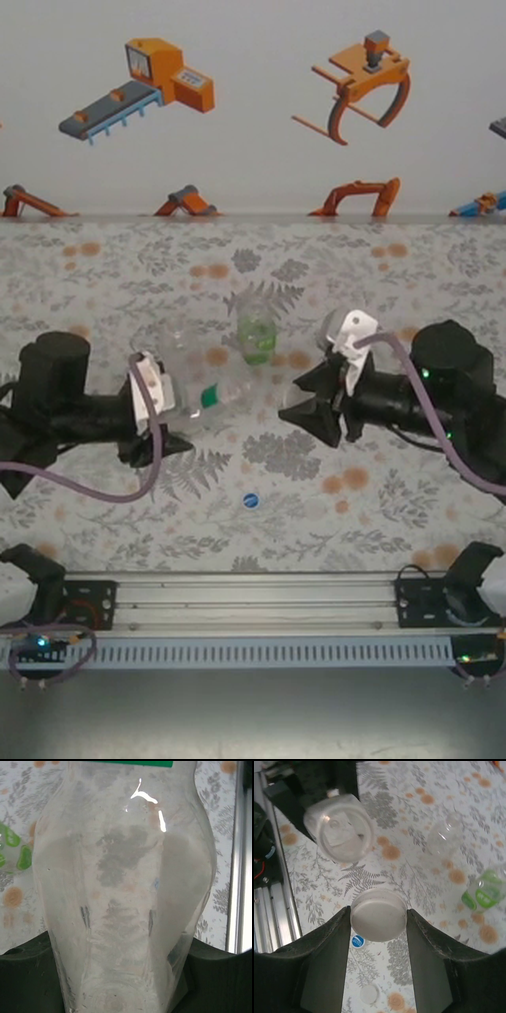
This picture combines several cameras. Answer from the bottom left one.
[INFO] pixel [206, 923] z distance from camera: 33.2 cm
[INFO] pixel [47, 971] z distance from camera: 6.9 cm
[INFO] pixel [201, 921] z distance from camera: 33.3 cm
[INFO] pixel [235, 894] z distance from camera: 34.0 cm
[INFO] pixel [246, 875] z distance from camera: 34.7 cm
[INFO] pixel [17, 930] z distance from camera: 36.0 cm
